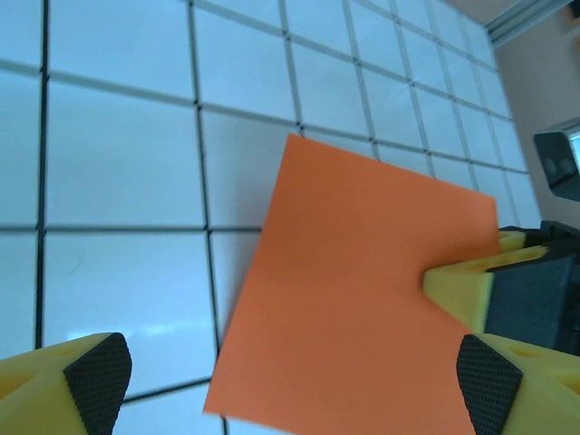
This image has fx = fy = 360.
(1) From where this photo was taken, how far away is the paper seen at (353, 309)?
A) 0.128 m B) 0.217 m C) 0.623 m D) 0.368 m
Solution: B
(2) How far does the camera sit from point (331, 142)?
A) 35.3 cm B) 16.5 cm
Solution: A
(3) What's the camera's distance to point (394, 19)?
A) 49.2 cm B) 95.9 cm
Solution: A
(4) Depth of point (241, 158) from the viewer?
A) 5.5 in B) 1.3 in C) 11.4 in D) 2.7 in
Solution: C
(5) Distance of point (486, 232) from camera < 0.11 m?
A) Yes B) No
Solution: B
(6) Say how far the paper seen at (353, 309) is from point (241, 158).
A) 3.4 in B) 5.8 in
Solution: B
